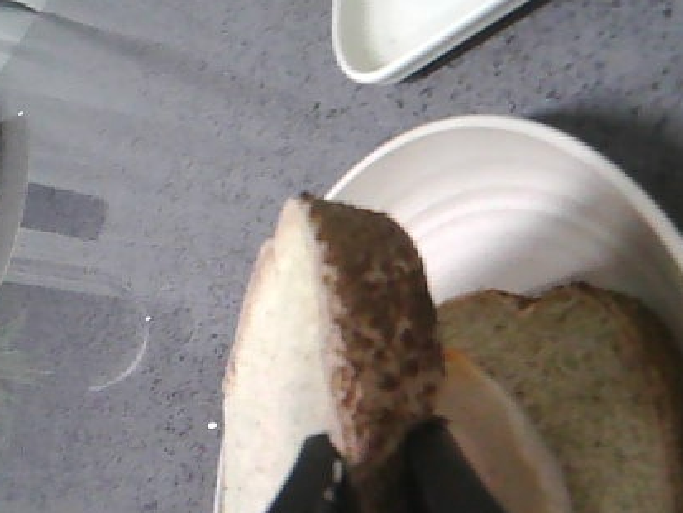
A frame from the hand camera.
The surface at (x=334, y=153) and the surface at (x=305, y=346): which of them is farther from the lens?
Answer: The surface at (x=334, y=153)
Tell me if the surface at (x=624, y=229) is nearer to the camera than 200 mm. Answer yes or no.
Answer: Yes
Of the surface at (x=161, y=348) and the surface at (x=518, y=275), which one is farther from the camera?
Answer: The surface at (x=161, y=348)
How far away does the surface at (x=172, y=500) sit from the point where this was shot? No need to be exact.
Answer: 353 mm
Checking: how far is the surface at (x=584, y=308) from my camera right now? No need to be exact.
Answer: 165 mm
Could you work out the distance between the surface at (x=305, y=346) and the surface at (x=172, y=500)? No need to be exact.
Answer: 255 mm
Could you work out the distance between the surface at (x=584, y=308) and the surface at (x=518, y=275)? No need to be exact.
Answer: 43 mm
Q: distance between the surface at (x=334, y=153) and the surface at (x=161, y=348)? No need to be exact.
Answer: 154 mm
